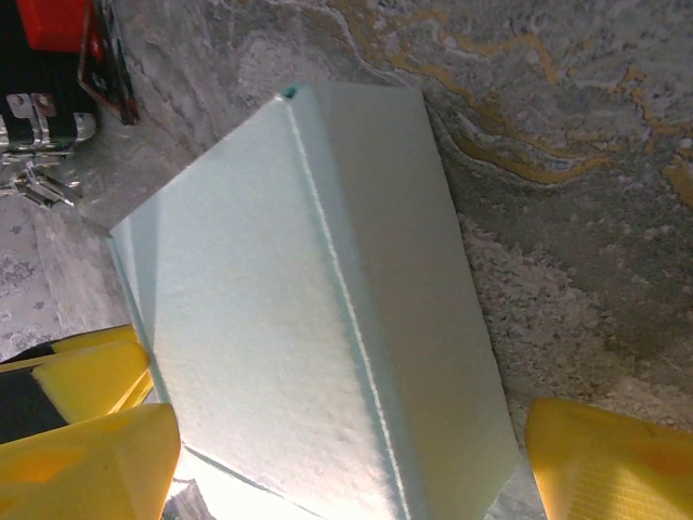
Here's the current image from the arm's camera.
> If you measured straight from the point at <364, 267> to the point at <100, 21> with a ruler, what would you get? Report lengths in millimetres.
Straight line: 228 mm.
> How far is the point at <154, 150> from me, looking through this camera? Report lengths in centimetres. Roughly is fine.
Depth: 23 cm.
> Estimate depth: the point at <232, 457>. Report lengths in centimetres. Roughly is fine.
Looks like 15 cm.
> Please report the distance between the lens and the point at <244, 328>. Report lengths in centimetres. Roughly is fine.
It's about 12 cm away.
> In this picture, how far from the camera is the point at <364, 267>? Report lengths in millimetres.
Roughly 83 mm from the viewpoint.
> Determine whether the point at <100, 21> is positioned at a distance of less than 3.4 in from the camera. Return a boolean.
false
